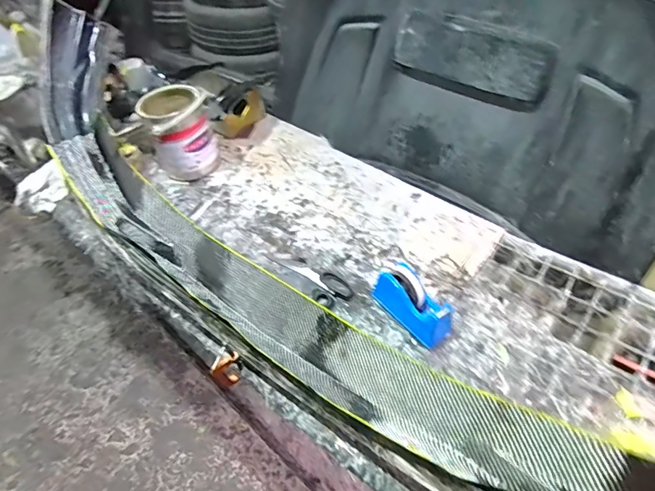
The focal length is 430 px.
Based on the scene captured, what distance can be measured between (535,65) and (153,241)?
4.418ft

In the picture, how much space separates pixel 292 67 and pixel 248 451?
1.621 m

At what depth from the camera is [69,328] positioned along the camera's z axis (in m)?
1.867

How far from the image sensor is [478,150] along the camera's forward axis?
1708 mm

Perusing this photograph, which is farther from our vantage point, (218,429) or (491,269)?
(218,429)

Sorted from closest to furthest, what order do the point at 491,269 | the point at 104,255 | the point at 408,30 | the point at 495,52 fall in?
the point at 491,269 → the point at 104,255 → the point at 495,52 → the point at 408,30

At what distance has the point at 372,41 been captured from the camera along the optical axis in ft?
5.816

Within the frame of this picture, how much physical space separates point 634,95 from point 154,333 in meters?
1.964

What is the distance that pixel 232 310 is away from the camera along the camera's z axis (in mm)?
889

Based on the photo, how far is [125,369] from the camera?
66.64 inches

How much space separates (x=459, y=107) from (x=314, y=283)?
3.928 feet

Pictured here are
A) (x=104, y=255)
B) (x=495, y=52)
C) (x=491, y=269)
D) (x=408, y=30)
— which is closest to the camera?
(x=491, y=269)

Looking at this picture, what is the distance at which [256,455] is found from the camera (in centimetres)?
144.7

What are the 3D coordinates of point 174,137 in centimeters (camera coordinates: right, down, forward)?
(-41.2, -29.1, 115.0)

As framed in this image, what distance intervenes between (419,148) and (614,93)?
0.677m

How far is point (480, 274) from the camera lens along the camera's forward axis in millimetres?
919

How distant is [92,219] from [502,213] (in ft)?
4.728

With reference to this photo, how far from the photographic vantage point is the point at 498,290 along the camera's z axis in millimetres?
893

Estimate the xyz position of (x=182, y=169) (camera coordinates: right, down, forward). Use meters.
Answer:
(-0.403, -0.213, 1.193)

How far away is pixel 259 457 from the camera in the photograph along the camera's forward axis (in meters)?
1.441

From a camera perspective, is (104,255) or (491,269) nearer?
(491,269)

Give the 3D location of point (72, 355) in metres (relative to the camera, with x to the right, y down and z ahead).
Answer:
(-1.054, 0.457, 1.770)
